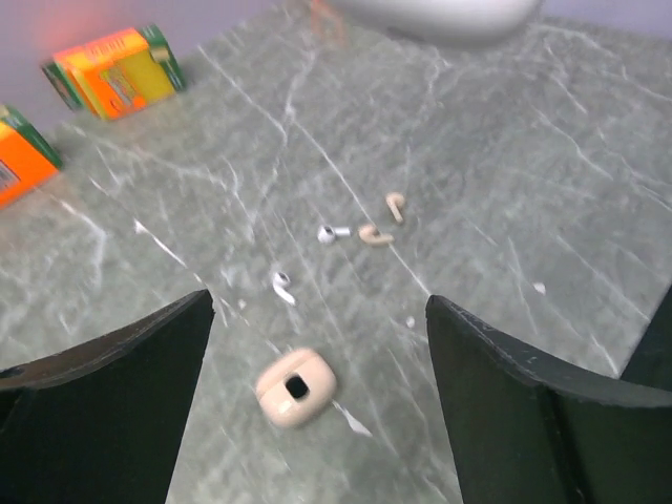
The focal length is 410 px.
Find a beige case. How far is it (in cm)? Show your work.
Pixel: (301, 366)
Edge pixels: (263, 411), (326, 364)
Size in the image = √((326 - 263)² + (411 - 364)²) = 79 px
True size ≈ 5.3 cm
Distance = focal length × true size / size in the image = 410 × 5.3 / 79 = 27.5 cm
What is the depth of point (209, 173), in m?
0.47
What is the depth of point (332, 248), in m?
0.38
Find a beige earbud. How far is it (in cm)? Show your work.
Pixel: (370, 235)
Edge pixels: (359, 228), (387, 244)
Size in the image = √((387 - 359)² + (244 - 228)²) = 32 px
True size ≈ 2.9 cm
Distance = focal length × true size / size in the image = 410 × 2.9 / 32 = 37.2 cm
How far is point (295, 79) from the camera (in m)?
0.56
